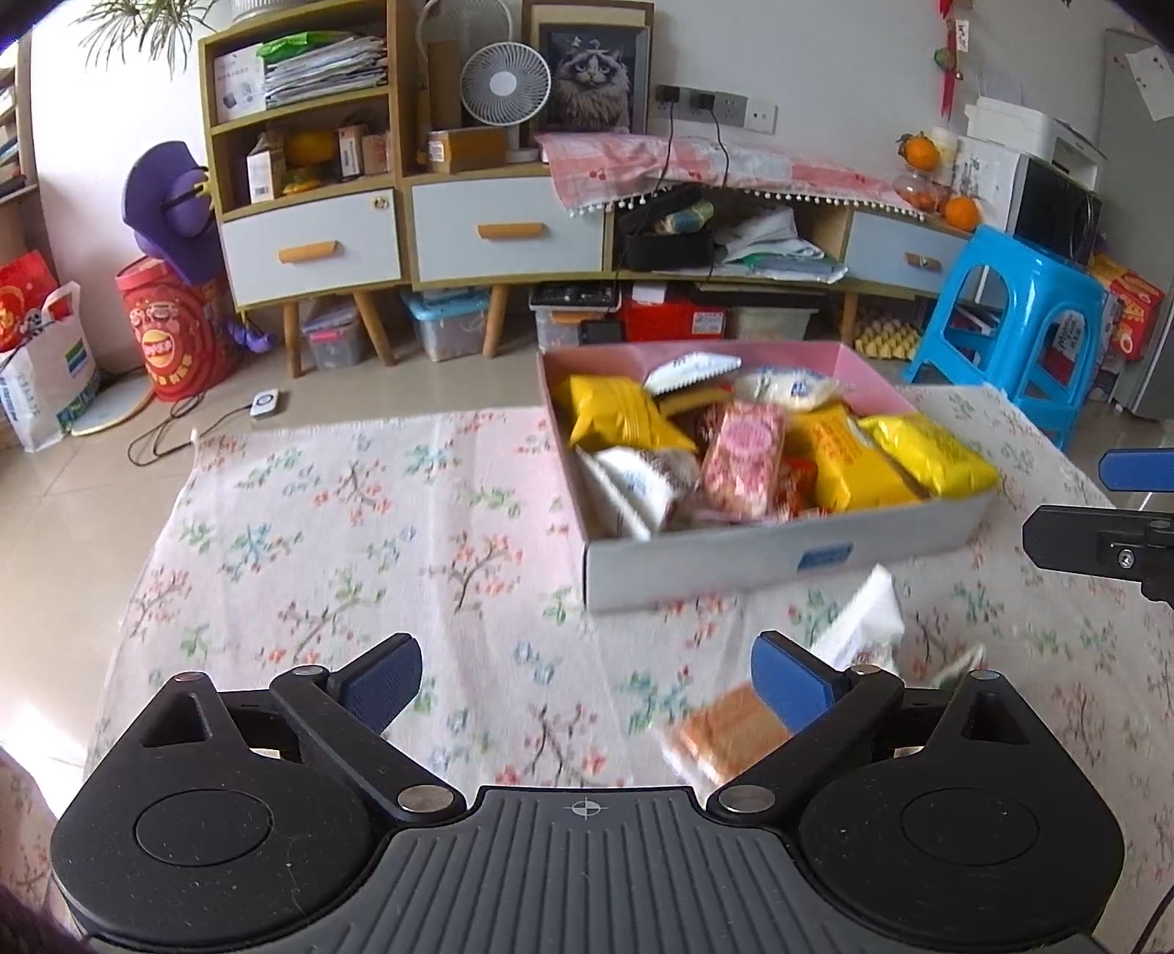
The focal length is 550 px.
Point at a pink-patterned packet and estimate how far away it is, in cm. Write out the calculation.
Position in the image: (739, 472)
Edges: (708, 451), (780, 466)
Apparent size = √((780 - 708)² + (466 - 451)²) = 74 px
True size ≈ 3.8 cm
Depth = focal length · true size / apparent size = 550 · 3.8 / 74 = 28.2 cm
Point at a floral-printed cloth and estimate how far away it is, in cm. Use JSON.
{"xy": [596, 170], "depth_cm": 87.8}
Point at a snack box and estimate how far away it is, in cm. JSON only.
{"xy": [625, 574], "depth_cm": 24.6}
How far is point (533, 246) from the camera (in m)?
0.964
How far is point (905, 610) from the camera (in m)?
0.259
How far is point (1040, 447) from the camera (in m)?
0.405
